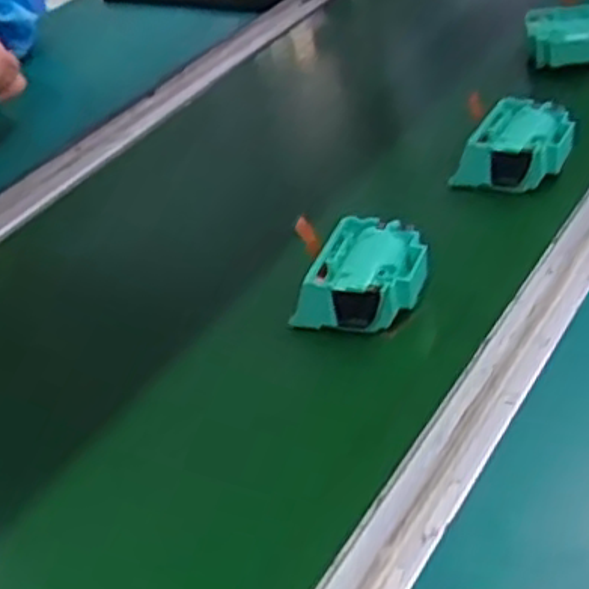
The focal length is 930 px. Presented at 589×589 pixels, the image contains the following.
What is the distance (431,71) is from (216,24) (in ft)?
1.021

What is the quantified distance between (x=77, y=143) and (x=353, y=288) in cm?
37.8

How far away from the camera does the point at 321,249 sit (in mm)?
591

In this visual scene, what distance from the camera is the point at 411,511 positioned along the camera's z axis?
0.462 m

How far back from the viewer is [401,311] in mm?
570

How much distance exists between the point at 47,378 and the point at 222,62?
390 millimetres

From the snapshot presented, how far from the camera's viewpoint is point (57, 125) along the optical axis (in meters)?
0.865

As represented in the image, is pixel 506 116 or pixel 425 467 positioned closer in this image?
pixel 425 467

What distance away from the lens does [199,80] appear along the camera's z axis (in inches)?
35.76

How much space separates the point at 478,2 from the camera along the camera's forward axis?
992mm

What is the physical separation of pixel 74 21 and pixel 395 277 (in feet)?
2.556

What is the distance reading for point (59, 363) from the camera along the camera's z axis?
0.694 metres

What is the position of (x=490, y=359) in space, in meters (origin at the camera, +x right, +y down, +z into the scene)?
(0.116, 0.038, 0.546)

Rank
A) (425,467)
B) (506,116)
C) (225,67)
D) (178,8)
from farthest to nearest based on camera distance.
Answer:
1. (178,8)
2. (225,67)
3. (506,116)
4. (425,467)

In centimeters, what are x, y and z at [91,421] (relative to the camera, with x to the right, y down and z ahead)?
(-15.6, 9.7, 71.9)

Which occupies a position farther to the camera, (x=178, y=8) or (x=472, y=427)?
(x=178, y=8)

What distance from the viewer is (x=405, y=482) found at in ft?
1.568

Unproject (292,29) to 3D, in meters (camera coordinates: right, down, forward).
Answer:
(-0.002, -0.291, 1.017)

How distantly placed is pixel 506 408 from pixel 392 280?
0.341 ft

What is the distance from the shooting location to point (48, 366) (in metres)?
0.697

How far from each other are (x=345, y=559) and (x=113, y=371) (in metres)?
0.310

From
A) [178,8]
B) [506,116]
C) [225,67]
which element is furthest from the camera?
[178,8]

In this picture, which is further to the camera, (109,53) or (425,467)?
(109,53)
